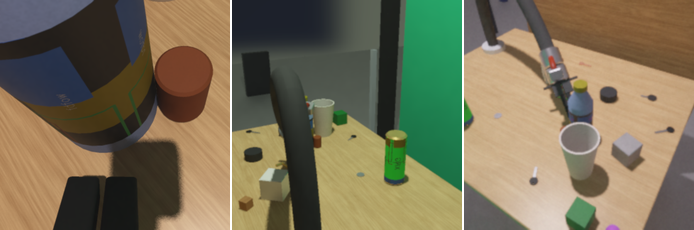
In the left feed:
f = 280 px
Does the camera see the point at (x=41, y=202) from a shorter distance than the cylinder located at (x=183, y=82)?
No.

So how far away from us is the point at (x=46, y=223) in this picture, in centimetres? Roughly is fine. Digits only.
14

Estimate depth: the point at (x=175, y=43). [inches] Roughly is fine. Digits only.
6

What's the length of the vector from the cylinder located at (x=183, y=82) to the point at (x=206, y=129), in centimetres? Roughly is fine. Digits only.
4

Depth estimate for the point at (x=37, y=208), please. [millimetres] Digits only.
143

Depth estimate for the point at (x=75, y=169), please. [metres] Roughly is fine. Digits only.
0.15

